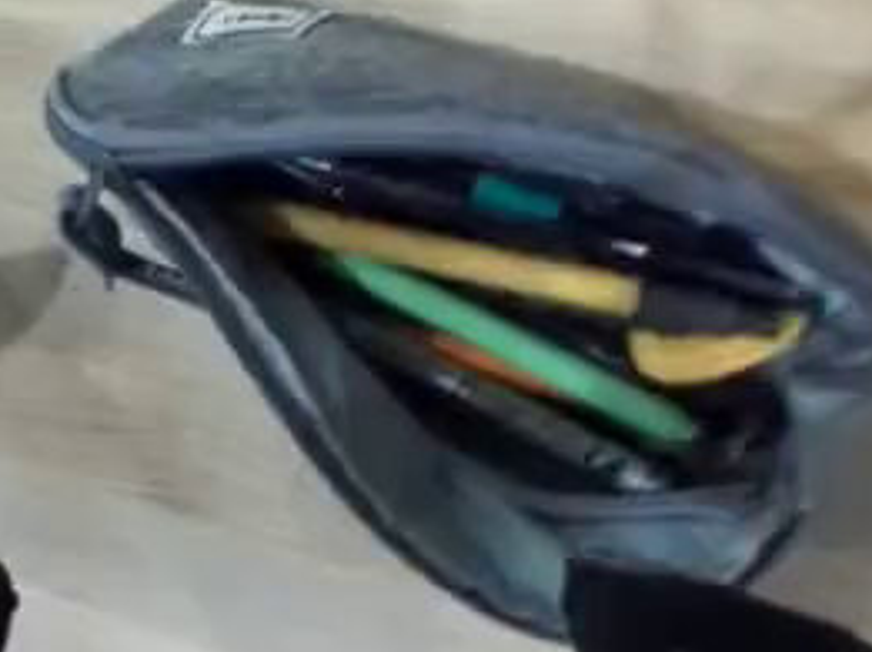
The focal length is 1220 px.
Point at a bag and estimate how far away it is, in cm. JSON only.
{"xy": [299, 101], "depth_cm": 28.2}
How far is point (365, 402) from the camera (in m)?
0.304
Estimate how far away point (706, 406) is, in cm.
31.6
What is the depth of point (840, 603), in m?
0.334
